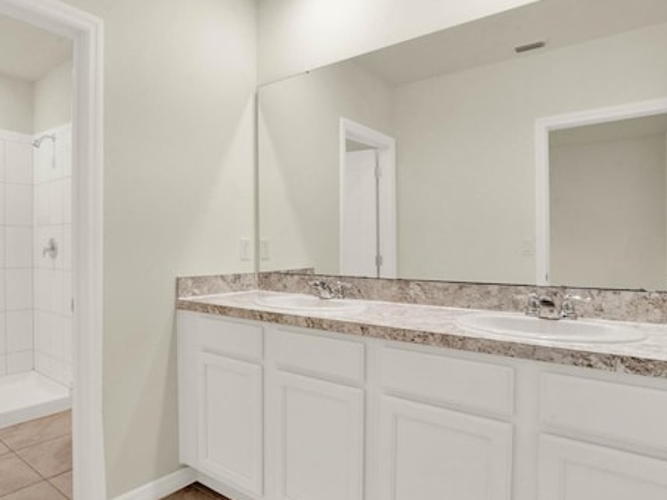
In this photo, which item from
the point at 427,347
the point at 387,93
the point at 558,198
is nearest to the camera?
the point at 427,347

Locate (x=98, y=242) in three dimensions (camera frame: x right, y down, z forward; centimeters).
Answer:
(-95, -3, 172)

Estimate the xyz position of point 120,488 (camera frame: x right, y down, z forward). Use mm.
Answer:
(-899, 1004, 1826)

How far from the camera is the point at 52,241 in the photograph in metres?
3.27

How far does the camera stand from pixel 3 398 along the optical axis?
2.95 m

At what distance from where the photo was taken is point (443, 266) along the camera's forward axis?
1956 millimetres

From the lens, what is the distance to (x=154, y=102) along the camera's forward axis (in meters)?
1.94

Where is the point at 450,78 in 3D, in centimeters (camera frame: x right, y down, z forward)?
(49, -72, 195)

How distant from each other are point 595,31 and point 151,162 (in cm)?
179

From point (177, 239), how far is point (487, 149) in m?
1.41

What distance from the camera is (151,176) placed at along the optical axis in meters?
1.93

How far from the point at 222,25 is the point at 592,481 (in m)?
2.38

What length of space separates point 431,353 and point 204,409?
1.12 meters

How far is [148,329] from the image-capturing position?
193 centimetres

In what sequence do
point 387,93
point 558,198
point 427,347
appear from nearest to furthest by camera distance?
point 427,347
point 558,198
point 387,93

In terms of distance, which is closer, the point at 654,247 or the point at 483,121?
the point at 654,247

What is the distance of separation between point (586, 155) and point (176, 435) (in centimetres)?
207

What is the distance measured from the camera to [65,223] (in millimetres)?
3136

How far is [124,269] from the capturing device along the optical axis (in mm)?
1832

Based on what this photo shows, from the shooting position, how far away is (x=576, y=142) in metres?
1.72

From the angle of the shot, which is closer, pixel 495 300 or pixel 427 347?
pixel 427 347

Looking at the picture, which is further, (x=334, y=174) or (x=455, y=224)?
(x=334, y=174)

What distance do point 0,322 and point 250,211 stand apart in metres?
2.39
